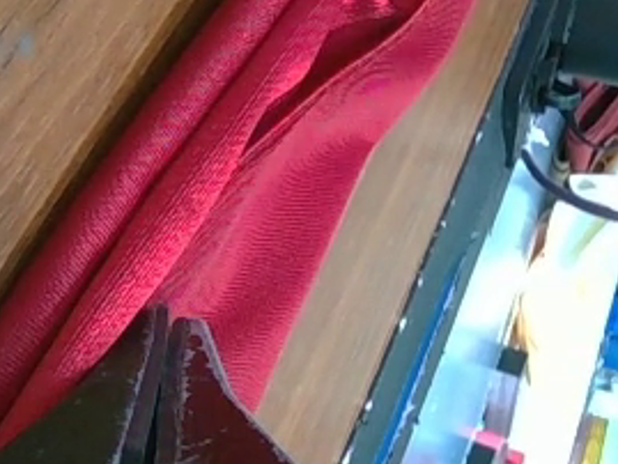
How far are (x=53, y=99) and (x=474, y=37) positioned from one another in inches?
11.83

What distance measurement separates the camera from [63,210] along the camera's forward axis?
12.4cm

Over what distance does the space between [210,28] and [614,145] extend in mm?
815

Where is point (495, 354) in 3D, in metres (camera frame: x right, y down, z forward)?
(0.175, 0.116, 0.886)

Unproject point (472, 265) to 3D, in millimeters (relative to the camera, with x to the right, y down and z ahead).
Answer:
(94, 19, 538)

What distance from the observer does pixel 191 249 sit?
0.144 metres

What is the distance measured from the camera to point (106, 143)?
0.426 ft

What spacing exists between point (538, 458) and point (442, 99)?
0.943 m

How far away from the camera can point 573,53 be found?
0.548 m

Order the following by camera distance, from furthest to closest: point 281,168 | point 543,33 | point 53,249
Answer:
1. point 543,33
2. point 281,168
3. point 53,249

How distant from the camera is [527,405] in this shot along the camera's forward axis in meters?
1.125

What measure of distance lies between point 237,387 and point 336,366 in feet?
0.472

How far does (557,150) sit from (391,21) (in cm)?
73.4

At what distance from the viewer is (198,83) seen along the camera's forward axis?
0.137 m

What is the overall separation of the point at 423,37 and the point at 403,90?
1.3 cm

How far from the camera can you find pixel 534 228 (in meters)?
0.921

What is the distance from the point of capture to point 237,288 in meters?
0.170

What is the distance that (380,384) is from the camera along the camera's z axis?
0.394m

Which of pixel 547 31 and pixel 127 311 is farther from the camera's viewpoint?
pixel 547 31

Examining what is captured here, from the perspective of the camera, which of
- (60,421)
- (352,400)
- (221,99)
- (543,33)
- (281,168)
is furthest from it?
(543,33)

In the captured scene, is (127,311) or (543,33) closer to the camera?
(127,311)

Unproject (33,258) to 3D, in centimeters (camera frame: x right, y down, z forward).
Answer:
(-3.8, 0.4, 12.0)
